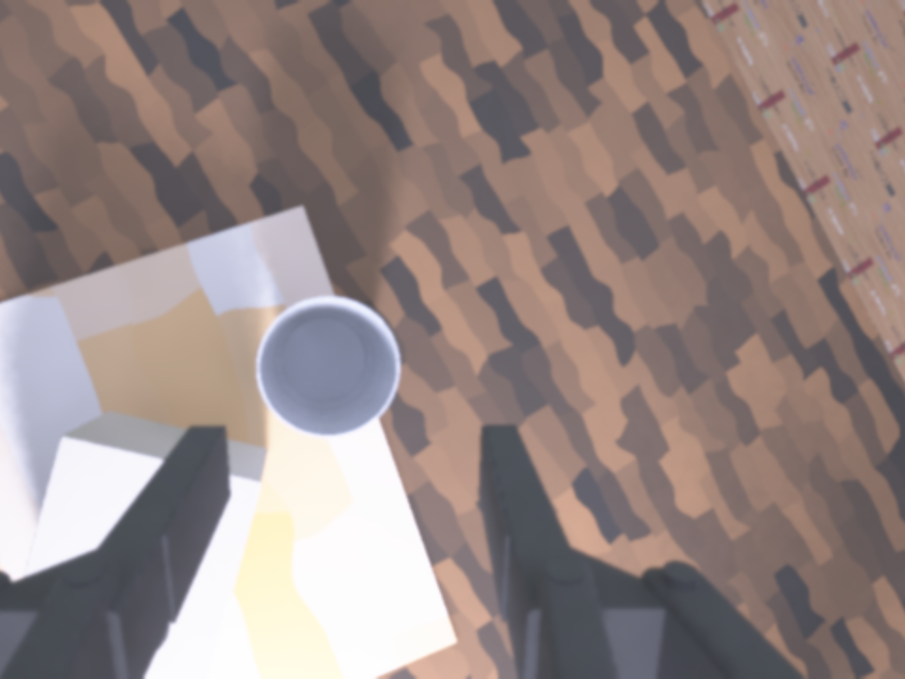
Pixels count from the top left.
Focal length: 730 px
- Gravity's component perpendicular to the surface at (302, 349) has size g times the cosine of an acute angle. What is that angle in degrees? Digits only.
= 0
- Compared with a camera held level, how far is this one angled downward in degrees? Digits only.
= 78
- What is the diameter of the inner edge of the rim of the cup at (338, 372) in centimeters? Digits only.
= 6
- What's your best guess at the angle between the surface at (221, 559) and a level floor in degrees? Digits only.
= 0
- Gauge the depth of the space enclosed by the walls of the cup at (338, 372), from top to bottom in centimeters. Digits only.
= 6
